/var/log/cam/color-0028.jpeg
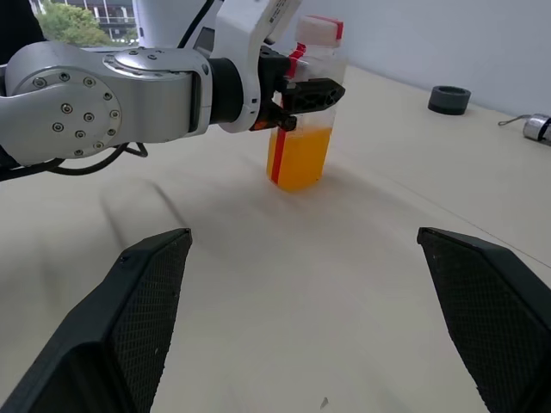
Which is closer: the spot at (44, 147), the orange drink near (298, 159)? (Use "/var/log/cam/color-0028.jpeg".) spot at (44, 147)
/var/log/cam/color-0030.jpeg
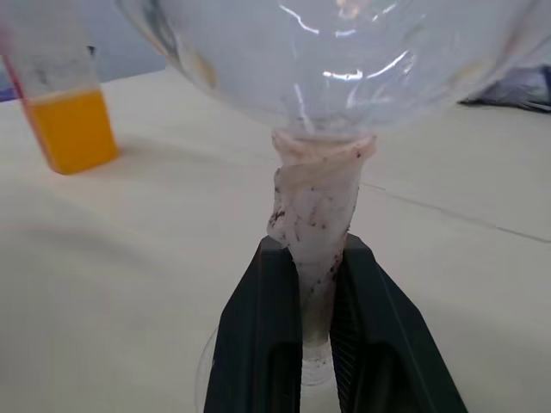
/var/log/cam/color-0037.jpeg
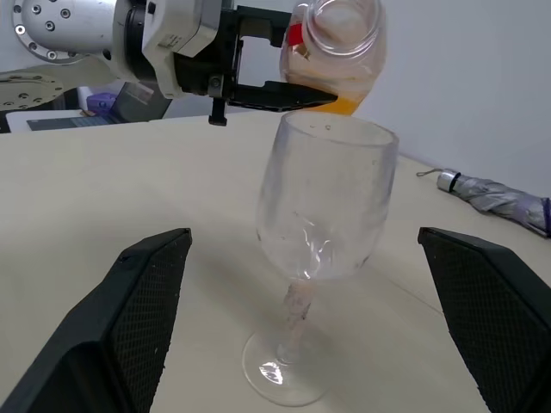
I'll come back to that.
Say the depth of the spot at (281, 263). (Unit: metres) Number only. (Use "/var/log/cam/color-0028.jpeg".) 0.271
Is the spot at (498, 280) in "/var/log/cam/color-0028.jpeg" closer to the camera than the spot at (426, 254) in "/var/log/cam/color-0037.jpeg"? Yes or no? yes
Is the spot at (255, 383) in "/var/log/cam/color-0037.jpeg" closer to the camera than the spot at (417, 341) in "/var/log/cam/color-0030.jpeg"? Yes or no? no
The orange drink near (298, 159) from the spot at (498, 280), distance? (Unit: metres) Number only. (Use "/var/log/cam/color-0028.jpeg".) 0.290
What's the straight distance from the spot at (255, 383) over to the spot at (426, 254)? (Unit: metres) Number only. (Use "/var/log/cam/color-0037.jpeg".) 0.178
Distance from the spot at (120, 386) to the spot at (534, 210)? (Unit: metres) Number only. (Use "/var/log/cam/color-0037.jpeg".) 0.578
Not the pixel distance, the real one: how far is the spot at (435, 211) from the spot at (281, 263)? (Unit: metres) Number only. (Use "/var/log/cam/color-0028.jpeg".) 0.178
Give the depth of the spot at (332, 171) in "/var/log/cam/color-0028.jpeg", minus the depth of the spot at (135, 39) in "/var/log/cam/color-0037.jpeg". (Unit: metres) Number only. 0.184
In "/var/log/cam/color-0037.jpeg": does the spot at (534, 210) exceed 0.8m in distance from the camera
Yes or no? no
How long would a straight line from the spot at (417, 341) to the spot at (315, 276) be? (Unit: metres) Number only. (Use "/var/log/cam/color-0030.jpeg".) 0.023
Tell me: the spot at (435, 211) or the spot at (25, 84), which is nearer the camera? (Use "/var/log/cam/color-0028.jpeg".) spot at (25, 84)
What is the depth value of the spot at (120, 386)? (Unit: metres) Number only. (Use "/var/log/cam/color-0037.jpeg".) 0.061
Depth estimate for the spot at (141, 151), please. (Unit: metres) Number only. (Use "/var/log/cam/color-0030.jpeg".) 0.340
